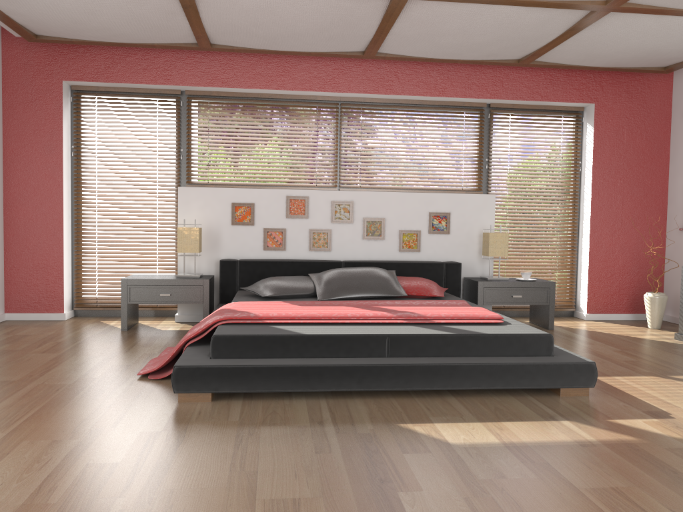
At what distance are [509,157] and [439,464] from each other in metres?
4.22

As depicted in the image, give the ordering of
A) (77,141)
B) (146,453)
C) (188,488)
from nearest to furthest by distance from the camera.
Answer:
(188,488)
(146,453)
(77,141)

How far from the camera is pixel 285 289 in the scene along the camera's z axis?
14.9 ft

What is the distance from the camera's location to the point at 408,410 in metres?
2.84

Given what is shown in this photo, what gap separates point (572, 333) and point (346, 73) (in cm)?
305

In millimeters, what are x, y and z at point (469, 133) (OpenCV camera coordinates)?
(1257, -1211, 5822)

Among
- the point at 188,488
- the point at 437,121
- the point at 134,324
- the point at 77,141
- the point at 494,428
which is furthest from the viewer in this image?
the point at 437,121

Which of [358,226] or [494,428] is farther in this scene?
[358,226]

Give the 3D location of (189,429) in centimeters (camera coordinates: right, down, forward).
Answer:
(-65, 74, 253)

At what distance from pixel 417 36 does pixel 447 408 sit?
2935mm

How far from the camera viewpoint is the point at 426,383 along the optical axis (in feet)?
9.88

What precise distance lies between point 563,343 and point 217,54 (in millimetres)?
3827

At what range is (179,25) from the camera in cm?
443

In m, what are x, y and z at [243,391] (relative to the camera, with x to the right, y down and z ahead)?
(-0.48, 0.67, 2.92)

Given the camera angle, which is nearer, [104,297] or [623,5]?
[623,5]

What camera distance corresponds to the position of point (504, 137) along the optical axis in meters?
5.86

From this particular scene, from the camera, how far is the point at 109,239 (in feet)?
18.0

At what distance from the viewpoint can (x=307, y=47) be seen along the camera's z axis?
192 inches

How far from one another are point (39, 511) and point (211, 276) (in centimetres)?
341

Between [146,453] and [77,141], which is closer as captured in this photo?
[146,453]

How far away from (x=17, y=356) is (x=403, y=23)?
3497 millimetres

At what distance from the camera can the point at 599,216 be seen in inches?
227

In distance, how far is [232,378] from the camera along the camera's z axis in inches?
114
